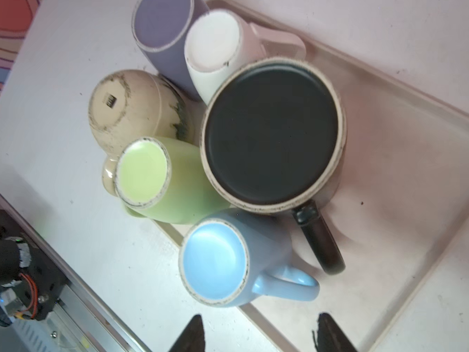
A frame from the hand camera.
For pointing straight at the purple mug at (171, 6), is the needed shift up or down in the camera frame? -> up
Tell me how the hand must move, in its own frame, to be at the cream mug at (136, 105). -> left 114 millimeters, up 56 millimeters, forward 179 millimeters
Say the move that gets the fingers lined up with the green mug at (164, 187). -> left 72 millimeters, up 7 millimeters
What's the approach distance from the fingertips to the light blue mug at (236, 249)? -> 68 millimeters
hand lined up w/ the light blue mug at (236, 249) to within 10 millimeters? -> no
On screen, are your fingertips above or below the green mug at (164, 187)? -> below
